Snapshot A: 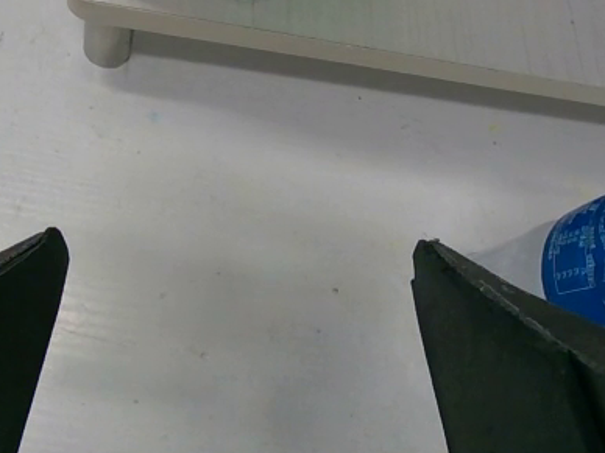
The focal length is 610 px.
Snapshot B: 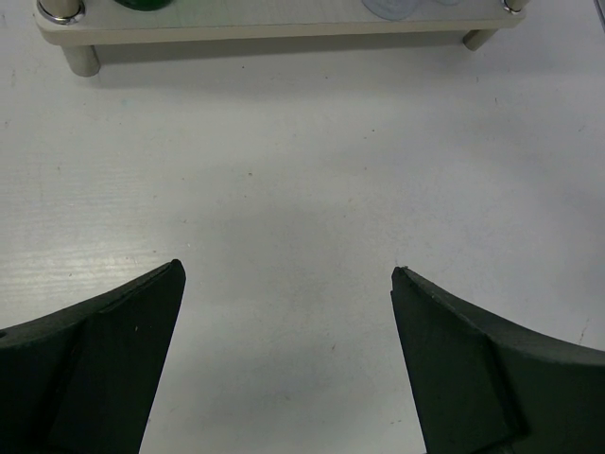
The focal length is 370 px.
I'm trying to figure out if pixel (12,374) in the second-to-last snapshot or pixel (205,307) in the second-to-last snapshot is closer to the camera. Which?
pixel (12,374) in the second-to-last snapshot
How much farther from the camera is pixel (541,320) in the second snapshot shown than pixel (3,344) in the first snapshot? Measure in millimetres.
303 mm
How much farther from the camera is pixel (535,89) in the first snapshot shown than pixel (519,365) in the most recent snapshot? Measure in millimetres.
267 mm
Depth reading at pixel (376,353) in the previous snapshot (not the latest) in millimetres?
317 mm
